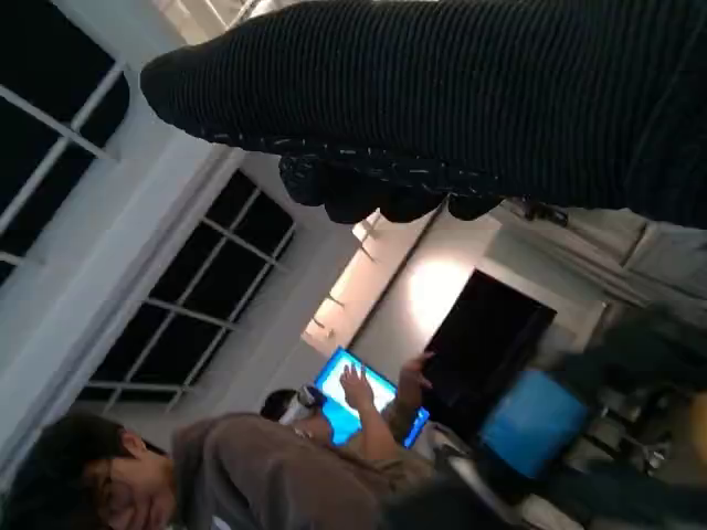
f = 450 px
**Range to the surface at (421, 76)?
a. 12 centimetres
b. 7 centimetres**
b.

**Please report the distance between the lens and the surface at (476, 72).
a. 6 centimetres
b. 3 centimetres
c. 9 centimetres
d. 5 centimetres**
a.

**What is the Euclidean distance between the surface at (476, 72) and the surface at (193, 459)?
a. 138 centimetres
b. 74 centimetres
c. 40 centimetres
d. 22 centimetres**
b.

**Farther one, the surface at (183, 485) or the surface at (519, 29)?
a. the surface at (183, 485)
b. the surface at (519, 29)**
a.

